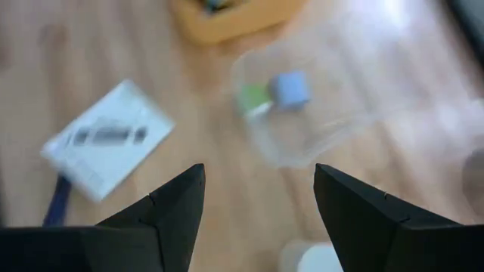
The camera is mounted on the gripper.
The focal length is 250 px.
**Question:** If the small green charger block seen at 254,101 were pushed straight away from the white card seen at 104,143, which way would it move from the camera's view, right or left?
**Answer:** right

**Question:** If the camera pans left, does the white card seen at 104,143 leave the frame later or earlier than whatever is at the centre right now?
**Answer:** later

**Question:** If this photo were rotated 180 degrees, which would then sit nearer the bottom edge, the white card seen at 104,143 or the small green charger block seen at 254,101?
**Answer:** the small green charger block

